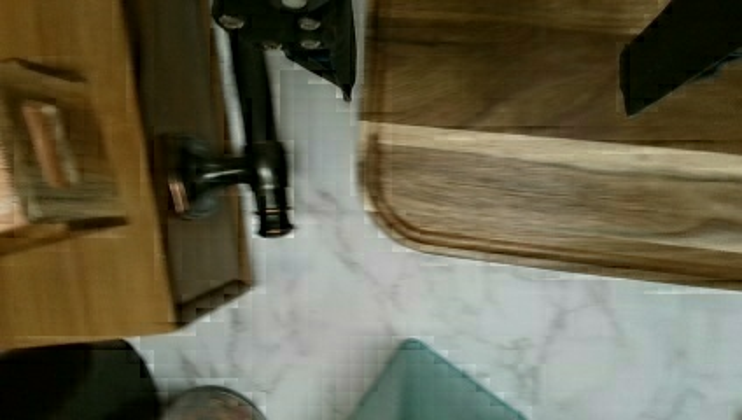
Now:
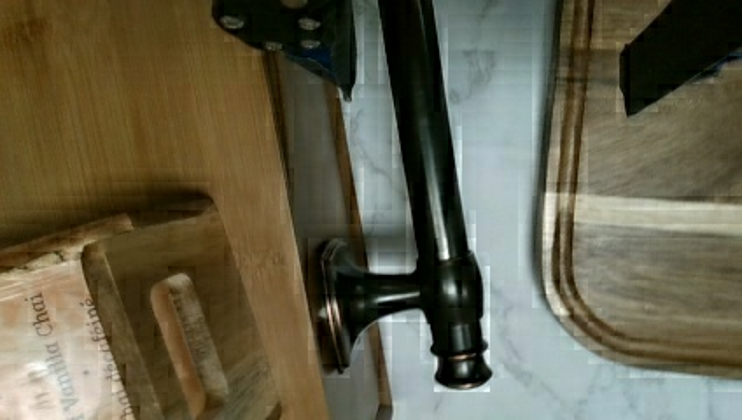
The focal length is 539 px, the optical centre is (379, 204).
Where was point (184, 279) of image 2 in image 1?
[54, 110]
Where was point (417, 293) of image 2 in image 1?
[245, 169]
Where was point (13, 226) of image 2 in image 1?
out of view
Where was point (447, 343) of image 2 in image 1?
[259, 203]
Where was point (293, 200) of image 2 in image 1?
[140, 84]
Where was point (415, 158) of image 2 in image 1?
[241, 74]
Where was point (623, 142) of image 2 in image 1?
[413, 85]
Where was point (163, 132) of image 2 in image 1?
[56, 36]
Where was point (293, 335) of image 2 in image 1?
[134, 171]
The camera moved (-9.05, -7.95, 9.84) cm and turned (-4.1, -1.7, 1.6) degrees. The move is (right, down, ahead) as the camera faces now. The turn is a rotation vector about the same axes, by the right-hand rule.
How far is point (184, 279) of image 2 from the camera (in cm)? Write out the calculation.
Same point in image 1: (54, 110)
Lens distortion: small
With the camera's turn undone = (54, 110) rotated by (4.1, 1.7, -1.6) degrees = (68, 81)
Shift in y = 81 − 279 = -198 px
Pixels from centre = 81 − 204 = -123 px
Depth = (focal length × move down − pixels from centre × move ahead) ÷ shift = (539 × (-7.95) − (-123) × 9.84) ÷ (-198) = (-4285.05 − (-1210.32)) ÷ (-198) = -3074.73 ÷ (-198) = 15.5 cm
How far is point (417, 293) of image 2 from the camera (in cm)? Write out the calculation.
Same point in image 1: (245, 169)
Lens distortion: small
With the camera's turn undone = (245, 169) rotated by (4.1, 1.7, -1.6) degrees = (260, 134)
Shift in y = 134 − 293 = -159 px
Pixels from centre = 134 − 204 = -70 px
Depth = (focal length × move down − pixels from centre × move ahead) ÷ shift = (539 × (-7.95) − (-70) × 9.84) ÷ (-159) = (-4285.05 − (-688.8)) ÷ (-159) = -3596.25 ÷ (-159) = 22.6 cm
